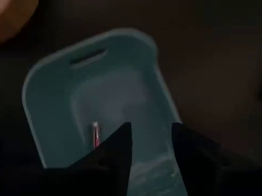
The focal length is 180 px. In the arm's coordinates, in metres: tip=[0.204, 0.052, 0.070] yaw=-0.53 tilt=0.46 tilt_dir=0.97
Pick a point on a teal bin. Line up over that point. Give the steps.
Teal bin: pixel (53, 81)
Going straight down, the gripper lands at: (143, 126)
Gap right in the image ≈ -0.080 m
Gap up in the image ≈ 0.039 m
Image right, in the arm's axes = (cos(yaw), sin(yaw)) = (cos(-0.53), sin(-0.53)) = (0.863, -0.506)
Image up, in the arm's axes = (-sin(yaw), cos(yaw)) = (0.506, 0.863)
Move = gap right · image right + gap up · image up = -0.080 · (0.863, -0.506) + 0.039 · (0.506, 0.863) = (-0.049, 0.074) m
New position = tip + move = (0.204, 0.052) + (-0.049, 0.074) = (0.155, 0.126) m
Length of the move = √((-0.049)² + 0.074²) = 0.089 m
Lined up before the move (within 0.02 m)? 0.089 ≥ 0.02, so no
